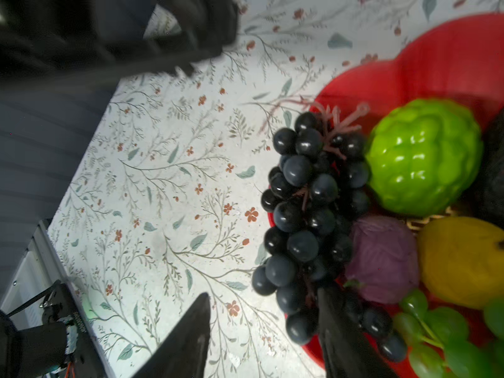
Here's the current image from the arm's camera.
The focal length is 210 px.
How far to the left or right of where the gripper is pointing is the yellow fruit at pixel x=471, y=272? Reply in plain English. Maybe 11.2 centimeters right.
How far to the left or right of where the gripper is pointing is the red bowl at pixel x=483, y=55? Reply in plain English. Maybe 15.3 centimeters right.
How far to the left or right of where the gripper is pointing is the green bumpy fruit at pixel x=425, y=150? Reply in plain English. Maybe 9.3 centimeters right.
how far do I still have to push forward to be even with the yellow fruit at pixel x=471, y=272
Reply in plain English. 1.9 centimeters ahead.
